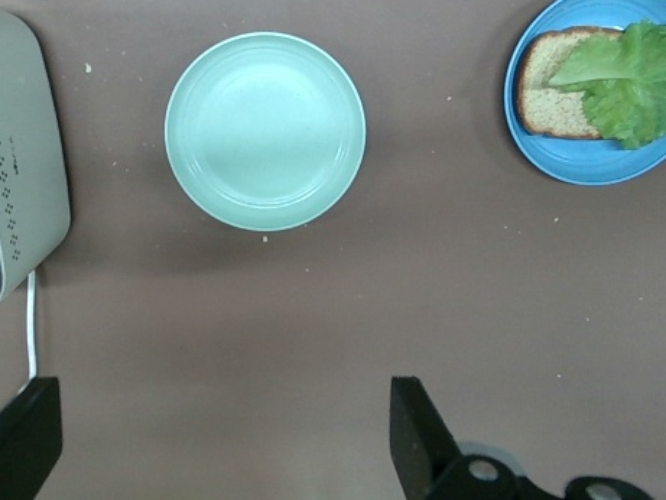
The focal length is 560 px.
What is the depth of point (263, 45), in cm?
54.2
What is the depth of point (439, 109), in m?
0.57
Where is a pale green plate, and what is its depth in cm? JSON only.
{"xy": [265, 130], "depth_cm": 57.3}
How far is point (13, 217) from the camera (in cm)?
45.3
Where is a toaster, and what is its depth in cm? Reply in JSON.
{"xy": [13, 142], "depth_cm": 46.3}
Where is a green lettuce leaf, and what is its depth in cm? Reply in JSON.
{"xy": [642, 83], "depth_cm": 53.4}
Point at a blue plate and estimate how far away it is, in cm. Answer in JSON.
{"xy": [606, 165], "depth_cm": 57.1}
